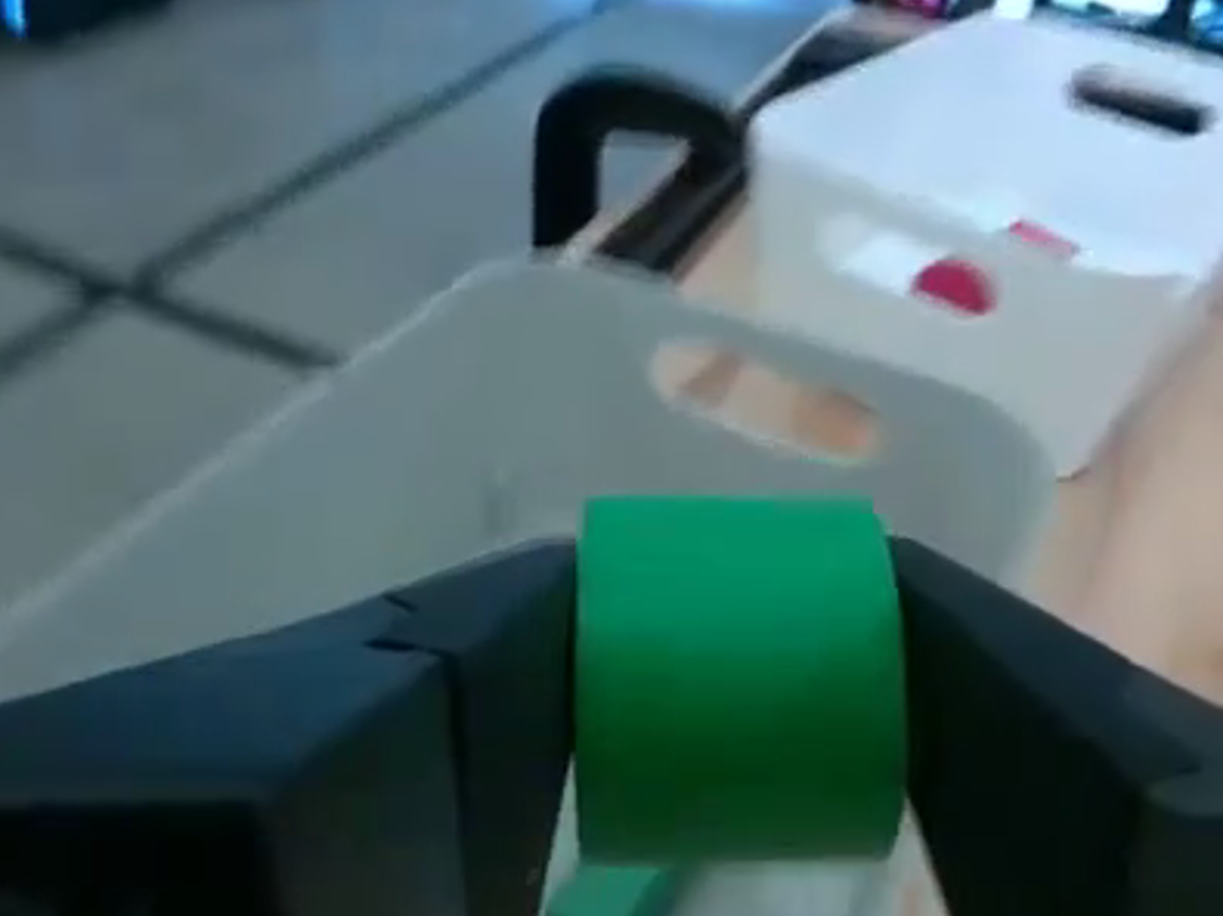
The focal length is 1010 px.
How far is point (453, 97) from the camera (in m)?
2.562
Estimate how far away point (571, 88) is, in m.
0.440
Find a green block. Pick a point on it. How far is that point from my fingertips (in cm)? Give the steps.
Where the fingertips would meet: pixel (728, 587), depth ~ 11.0 cm
Green block: pixel (735, 657), depth ~ 9.0 cm
Ahead = object depth - fingertip depth = 9.0 - 11.0 = -2.0 cm
Right of the fingertips ~ -0.1 cm
Down from the fingertips ~ 0.3 cm
Straight-line distance = sqrt(ahead**2 + right**2 + down**2) = sqrt((-2.0)**2 + (-0.1)**2 + 0.3**2) = 2.0 cm
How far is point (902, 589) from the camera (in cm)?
9.3
